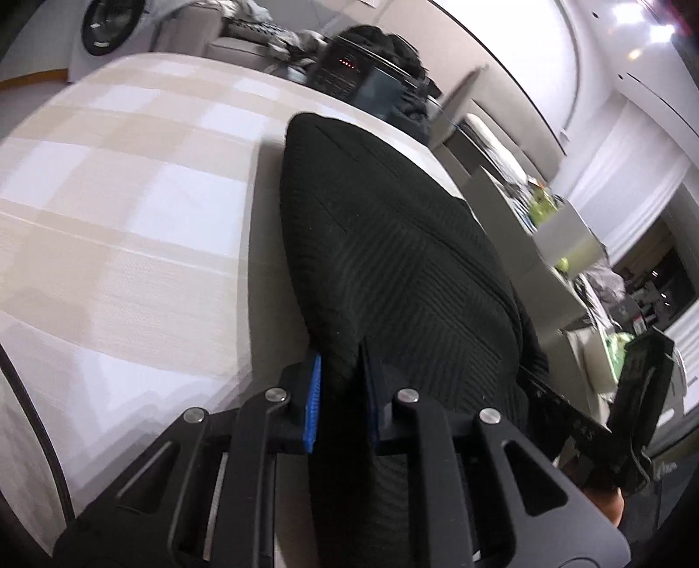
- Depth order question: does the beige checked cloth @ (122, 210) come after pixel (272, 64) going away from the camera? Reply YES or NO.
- NO.
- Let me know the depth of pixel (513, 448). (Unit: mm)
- 50 millimeters or so.
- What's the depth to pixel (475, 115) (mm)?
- 2054 millimeters, roughly.
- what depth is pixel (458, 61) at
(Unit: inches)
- Roughly 69.5 inches from the viewpoint.
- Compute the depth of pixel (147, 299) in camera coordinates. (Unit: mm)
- 118 millimeters from the camera.
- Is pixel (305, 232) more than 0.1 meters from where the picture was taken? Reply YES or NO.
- YES.
